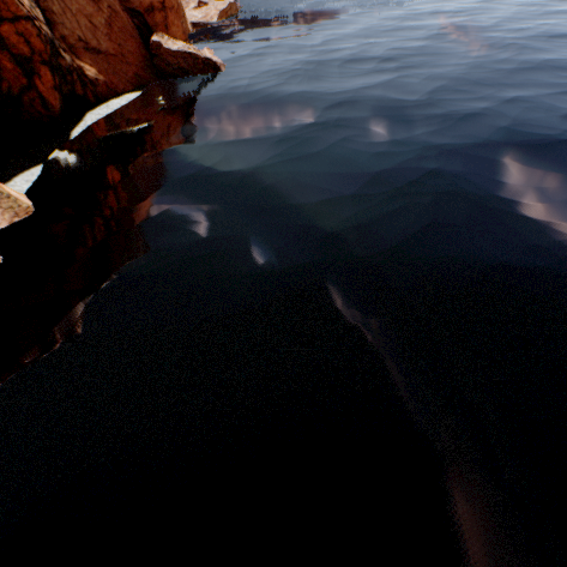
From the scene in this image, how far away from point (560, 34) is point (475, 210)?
119 feet

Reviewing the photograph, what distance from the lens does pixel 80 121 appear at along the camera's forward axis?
76.3 ft

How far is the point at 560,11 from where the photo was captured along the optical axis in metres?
46.3

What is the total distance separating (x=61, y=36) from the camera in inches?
956

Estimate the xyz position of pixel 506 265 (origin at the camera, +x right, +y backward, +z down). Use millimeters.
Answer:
(6614, -11237, -539)

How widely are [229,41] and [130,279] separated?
131 ft

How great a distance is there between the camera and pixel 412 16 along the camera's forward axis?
4915cm

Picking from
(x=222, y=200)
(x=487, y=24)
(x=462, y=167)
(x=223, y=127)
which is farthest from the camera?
(x=487, y=24)

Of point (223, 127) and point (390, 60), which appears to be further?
point (390, 60)

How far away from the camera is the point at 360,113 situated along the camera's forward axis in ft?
72.6

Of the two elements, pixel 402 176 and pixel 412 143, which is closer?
pixel 402 176

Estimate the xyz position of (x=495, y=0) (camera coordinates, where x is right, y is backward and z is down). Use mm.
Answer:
(31565, -56791, -42067)

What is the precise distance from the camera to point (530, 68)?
90.3 feet

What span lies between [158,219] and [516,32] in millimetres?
42463

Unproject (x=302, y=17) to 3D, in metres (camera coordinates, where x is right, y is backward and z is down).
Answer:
(2.69, -53.28, -36.75)

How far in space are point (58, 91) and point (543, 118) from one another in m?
26.6

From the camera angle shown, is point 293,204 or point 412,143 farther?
point 412,143

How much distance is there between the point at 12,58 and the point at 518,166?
25.1m

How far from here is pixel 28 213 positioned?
598 inches

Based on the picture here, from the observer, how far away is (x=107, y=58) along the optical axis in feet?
89.6

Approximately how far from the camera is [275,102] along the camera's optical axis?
80.7ft

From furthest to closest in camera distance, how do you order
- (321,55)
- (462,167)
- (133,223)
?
(321,55), (462,167), (133,223)

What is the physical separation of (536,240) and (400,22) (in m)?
45.8
